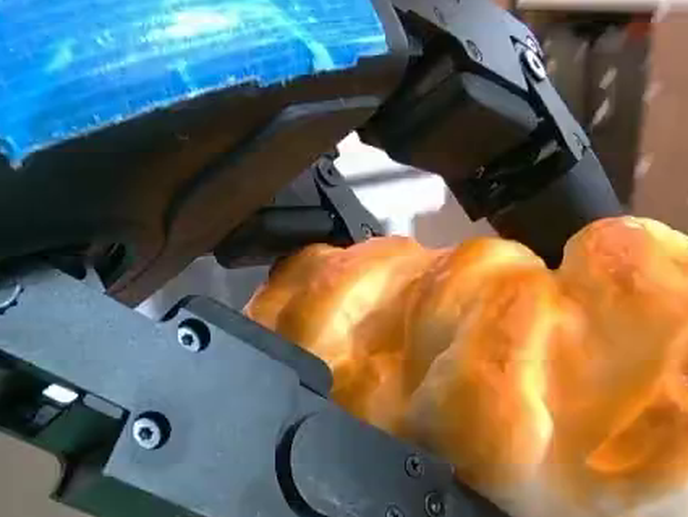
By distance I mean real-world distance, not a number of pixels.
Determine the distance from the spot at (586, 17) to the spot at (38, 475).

Around 265.3 cm.

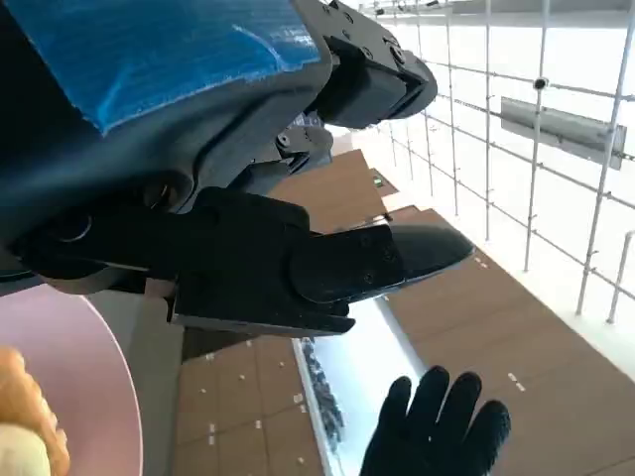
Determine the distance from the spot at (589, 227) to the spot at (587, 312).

Around 56.8 cm.

